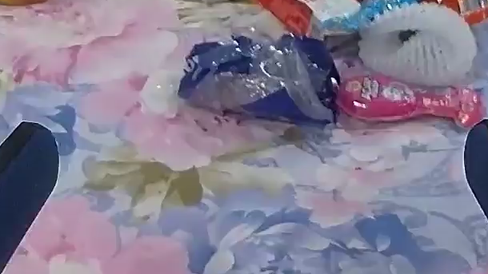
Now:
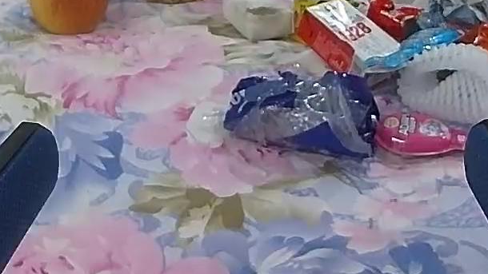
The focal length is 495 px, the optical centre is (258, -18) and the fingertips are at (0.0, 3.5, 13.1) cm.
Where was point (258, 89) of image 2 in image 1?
[212, 55]
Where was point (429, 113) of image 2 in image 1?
[392, 75]
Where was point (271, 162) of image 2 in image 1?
[229, 131]
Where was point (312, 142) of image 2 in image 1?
[270, 110]
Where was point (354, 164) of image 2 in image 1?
[316, 131]
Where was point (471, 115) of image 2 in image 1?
[438, 78]
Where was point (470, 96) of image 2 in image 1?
[435, 57]
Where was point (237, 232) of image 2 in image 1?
[194, 207]
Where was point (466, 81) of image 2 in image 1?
[430, 41]
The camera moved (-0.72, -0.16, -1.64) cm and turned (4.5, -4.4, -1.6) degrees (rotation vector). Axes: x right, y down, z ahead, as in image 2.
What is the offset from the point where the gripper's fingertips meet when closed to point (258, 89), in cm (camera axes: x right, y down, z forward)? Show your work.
Match in image 1: (212, 55)
Lens distortion: small
Corrected for the turn = (212, 55) rotated by (-4.5, 4.4, 1.6) degrees = (247, 94)
Shift in x = 247 - 258 = -11 px
Pixels from centre = 247 - 258 = -11 px
Depth = (focal length * move right - pixels from centre * move ahead) / shift = (495 * (-0.72) - (-11) * (-1.64)) / (-11) = (-356.4 - 18.04) / (-11) = -374.44 / (-11) = 34.0 cm
Right of the camera ~ 0.0 cm
Down from the camera ~ 7.5 cm
Offset = (right, down, depth) - fingertips = (0.0, 7.5, 34.0) - (0.0, 3.5, 13.1) = (0.0, 4.0, 20.9) cm
Would the fingertips close on that exact spot? no
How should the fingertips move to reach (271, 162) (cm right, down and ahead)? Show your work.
Match in image 1: (229, 131)
Lens distortion: too large to triangulate
Depth by eye ~ 31.5 cm
Right of the camera ~ 0.9 cm
Down from the camera ~ 12.0 cm
Offset = (right, down, depth) - fingertips = (0.9, 12.0, 31.5) - (0.0, 3.5, 13.1) = (0.9, 8.5, 18.4) cm
Would the fingertips close on that exact spot? no
